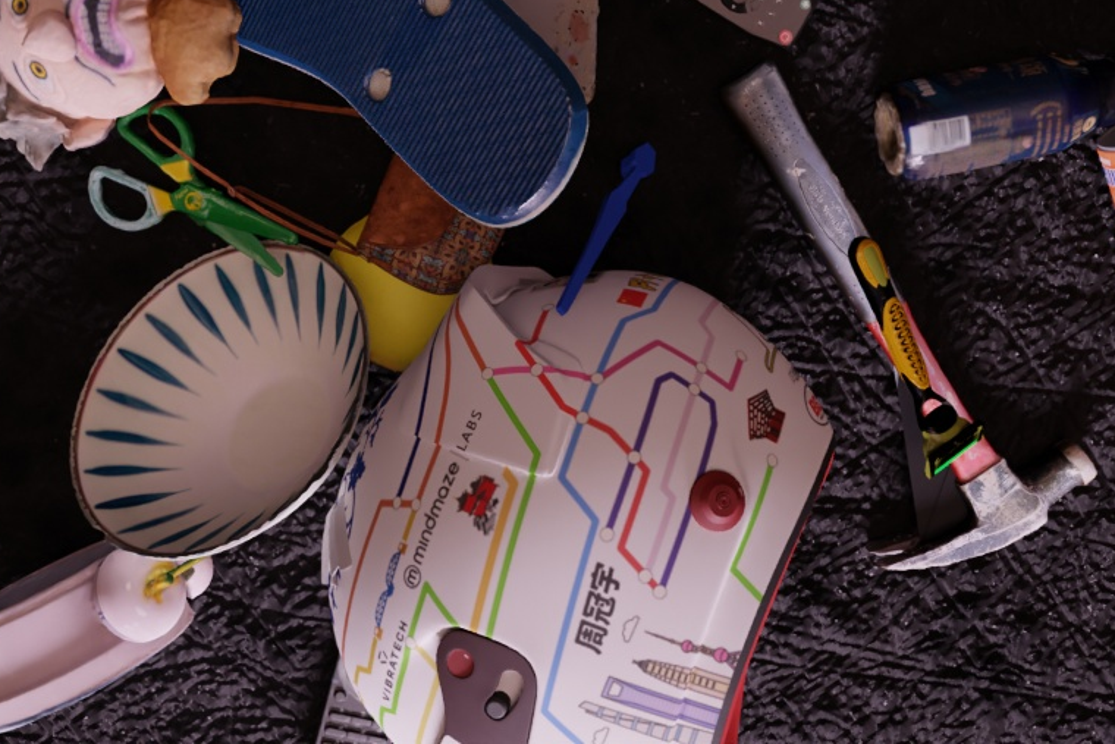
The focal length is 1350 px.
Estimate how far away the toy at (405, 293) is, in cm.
74.2
